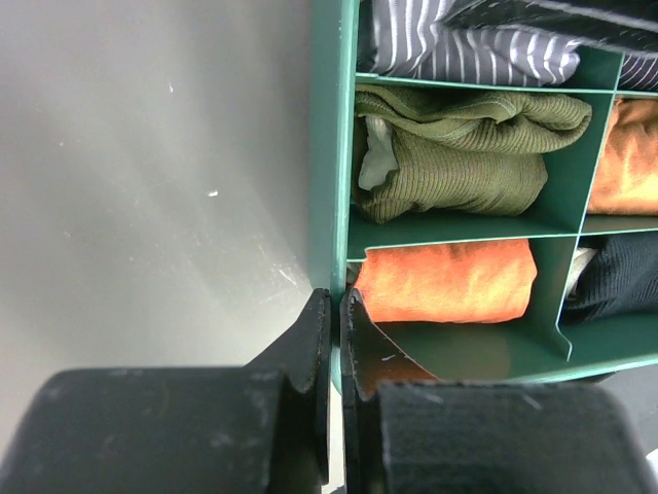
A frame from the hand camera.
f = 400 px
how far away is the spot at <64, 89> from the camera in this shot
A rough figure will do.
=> 16 centimeters.
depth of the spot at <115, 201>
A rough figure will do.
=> 18 centimeters.
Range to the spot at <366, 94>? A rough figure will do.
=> 15 centimeters.
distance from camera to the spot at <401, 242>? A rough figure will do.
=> 16 centimeters.
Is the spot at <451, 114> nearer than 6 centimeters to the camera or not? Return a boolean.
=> False
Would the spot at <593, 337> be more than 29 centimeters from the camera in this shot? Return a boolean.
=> False
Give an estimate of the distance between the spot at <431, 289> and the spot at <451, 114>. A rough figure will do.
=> 7 centimeters.
